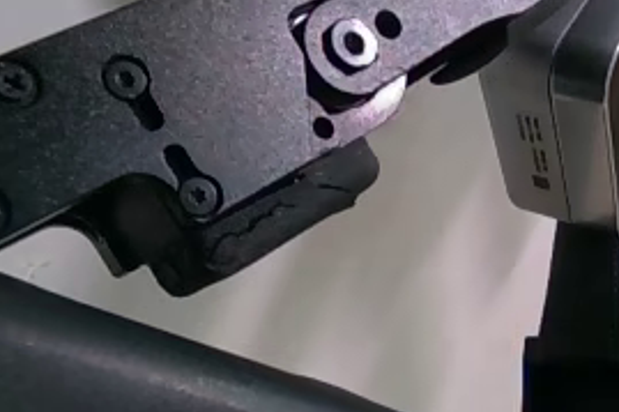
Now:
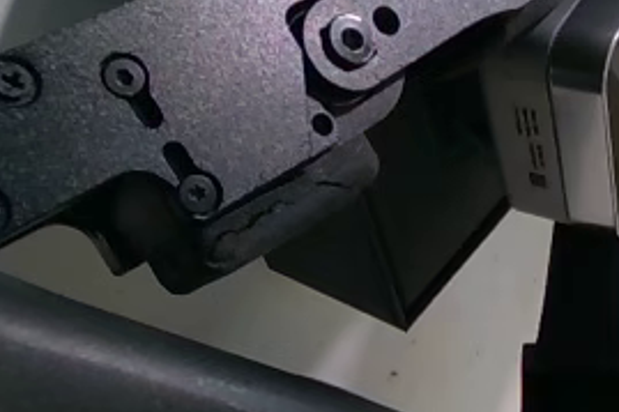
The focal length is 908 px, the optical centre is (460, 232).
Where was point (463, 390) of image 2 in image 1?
[443, 170]
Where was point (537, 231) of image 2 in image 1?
hidden
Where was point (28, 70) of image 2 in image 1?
on the gripper
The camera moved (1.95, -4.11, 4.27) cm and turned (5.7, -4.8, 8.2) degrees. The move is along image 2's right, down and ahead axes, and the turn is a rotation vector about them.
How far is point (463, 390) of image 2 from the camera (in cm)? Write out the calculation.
In image 1: (443, 170)
Lens distortion: small
Without the rotation = (443, 170) rotated by (-5.7, 4.8, -8.2) degrees = (517, 258)
Shift in y = 258 − 390 = -132 px
Pixels from centre = 258 − 232 = 26 px
Depth = (focal length × move down − pixels from centre × move ahead) / shift = (908 × (-4.11) − 26 × 4.27) / (-132) = (-3731.88 − 111.02) / (-132) = -3842.9 / (-132) = 29.1 cm
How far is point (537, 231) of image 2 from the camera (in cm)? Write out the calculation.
In image 1: hidden, so can't triangulate
Estimated depth ≈ 30.0 cm
